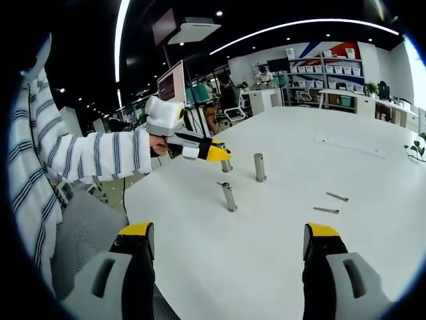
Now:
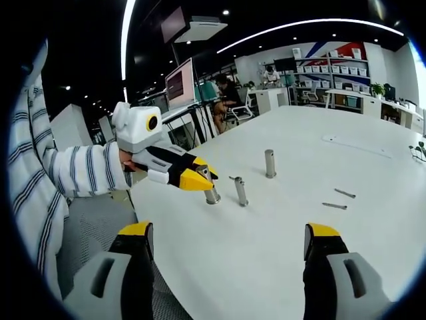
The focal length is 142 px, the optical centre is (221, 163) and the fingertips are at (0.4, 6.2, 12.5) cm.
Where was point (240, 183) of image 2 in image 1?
[228, 188]
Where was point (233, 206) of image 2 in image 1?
[223, 211]
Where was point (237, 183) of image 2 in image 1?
[225, 189]
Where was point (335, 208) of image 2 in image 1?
[326, 212]
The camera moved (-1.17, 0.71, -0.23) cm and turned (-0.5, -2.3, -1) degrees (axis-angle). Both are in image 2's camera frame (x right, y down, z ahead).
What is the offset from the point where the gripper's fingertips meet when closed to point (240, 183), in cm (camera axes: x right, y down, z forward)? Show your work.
Same point in image 1: (228, 188)
Lens distortion: small
Without the rotation = (228, 188) rotated by (0.5, 2.3, 1) degrees = (233, 187)
Shift in x = 233 - 240 = -7 px, too small to triangulate
Depth by eye ≈ 23.6 cm
Right of the camera = (x - centre x) * depth / focal length = (240 - 221) * 23.6 / 142 = 3.2 cm
Down from the camera = (y - centre y) * depth / focal length = (183 - 163) * 23.6 / 142 = 3.3 cm
Offset = (right, down, depth) - fingertips = (3.2, 3.3, 23.6) - (0.4, 6.2, 12.5) = (2.8, -2.9, 11.1) cm
Is that point where the fingertips would close? no
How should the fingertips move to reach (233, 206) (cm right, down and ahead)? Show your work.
Same point in image 1: (223, 211)
Lens distortion: small
Without the rotation = (223, 211) rotated by (0.5, 2.3, 1) degrees = (228, 210)
Shift in x = 228 - 233 = -5 px, too small to triangulate
Depth by eye ≈ 27.0 cm
Right of the camera ≈ 2.4 cm
Down from the camera ≈ 8.4 cm
Offset = (right, down, depth) - fingertips = (2.4, 8.4, 27.0) - (0.4, 6.2, 12.5) = (2.0, 2.2, 14.5) cm
Is that point where the fingertips would close? no
